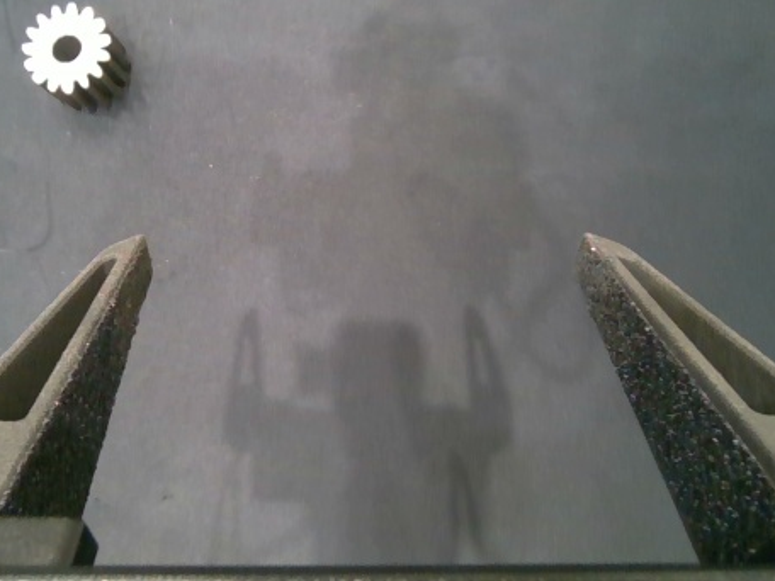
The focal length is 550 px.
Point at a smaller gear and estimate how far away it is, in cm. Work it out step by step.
Pixel: (75, 63)
Opposite edges: (46, 88), (106, 28)
Apparent size = sqrt((106 - 46)^2 + (88 - 28)^2) = 85 px
Actual size: about 3.9 cm
Distance from the camera = focal length * actual size / apparent size = 550 * 3.9 / 85 = 25.2 cm
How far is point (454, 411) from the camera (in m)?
0.257
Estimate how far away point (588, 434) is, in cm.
25.2
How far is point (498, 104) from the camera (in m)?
0.267
